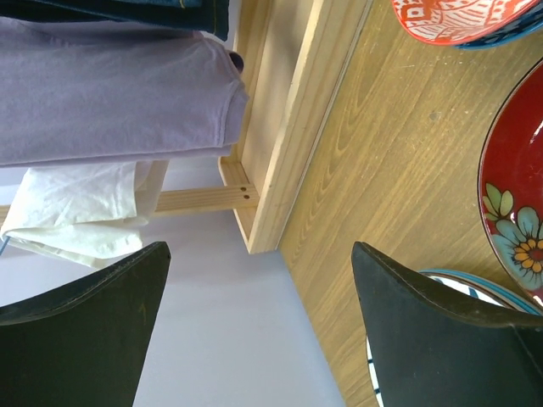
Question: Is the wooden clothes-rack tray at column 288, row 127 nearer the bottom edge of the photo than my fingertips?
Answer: No.

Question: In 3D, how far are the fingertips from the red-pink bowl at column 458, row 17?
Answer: Straight-line range from the fingertips to the red-pink bowl at column 458, row 17: 0.166 m.

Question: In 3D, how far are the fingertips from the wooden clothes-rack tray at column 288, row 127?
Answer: Straight-line range from the fingertips to the wooden clothes-rack tray at column 288, row 127: 0.268 m.

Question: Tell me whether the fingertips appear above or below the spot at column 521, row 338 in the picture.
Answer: In the picture, the fingertips are above the spot at column 521, row 338.

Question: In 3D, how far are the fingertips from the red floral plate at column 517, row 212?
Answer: Straight-line range from the fingertips to the red floral plate at column 517, row 212: 0.152 m.

